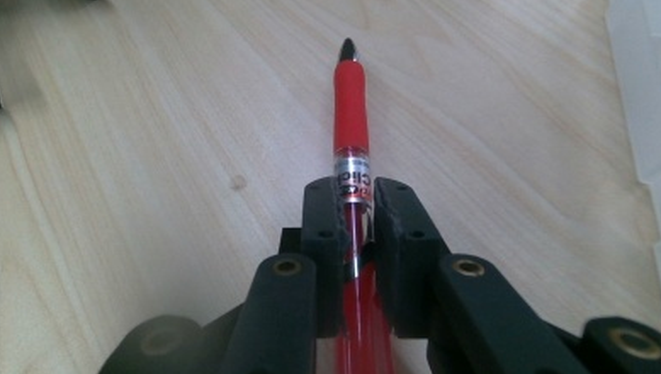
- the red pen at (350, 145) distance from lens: 11 cm.
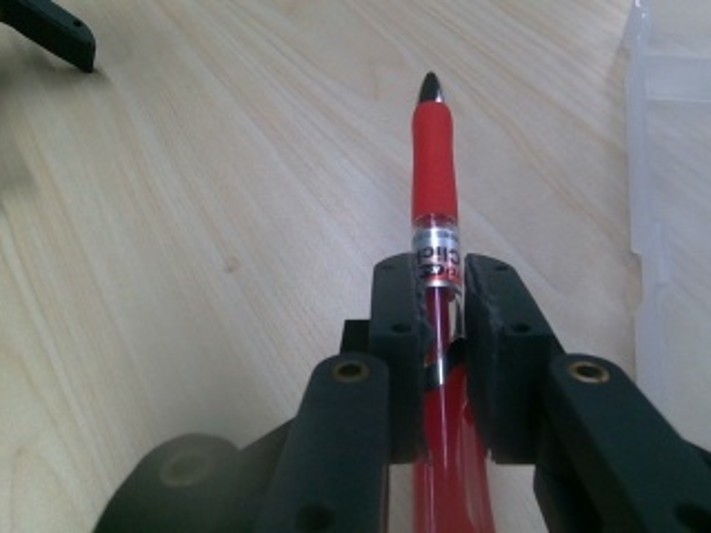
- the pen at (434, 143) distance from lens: 12 cm.
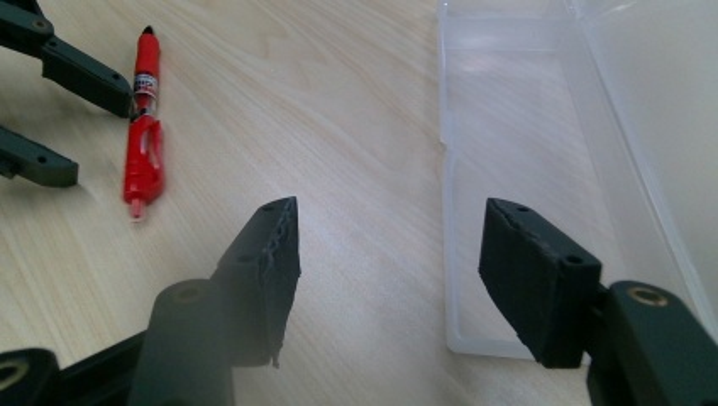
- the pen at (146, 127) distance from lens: 17 cm.
